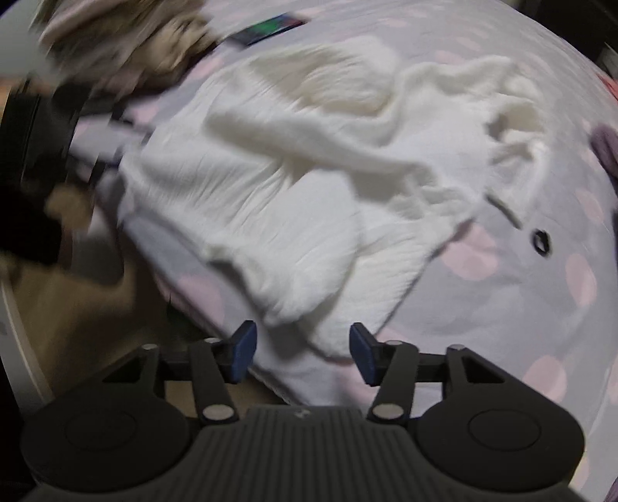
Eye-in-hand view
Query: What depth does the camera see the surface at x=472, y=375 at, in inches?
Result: Around 2.9 in
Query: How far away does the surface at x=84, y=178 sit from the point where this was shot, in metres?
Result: Around 0.356 m
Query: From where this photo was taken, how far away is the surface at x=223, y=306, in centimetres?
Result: Around 26.1 cm
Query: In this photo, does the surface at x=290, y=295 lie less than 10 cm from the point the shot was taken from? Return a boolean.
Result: False
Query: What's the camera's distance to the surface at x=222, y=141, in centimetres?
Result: Around 29.0 cm
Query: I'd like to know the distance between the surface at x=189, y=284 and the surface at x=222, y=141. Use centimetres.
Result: Around 15.7 cm
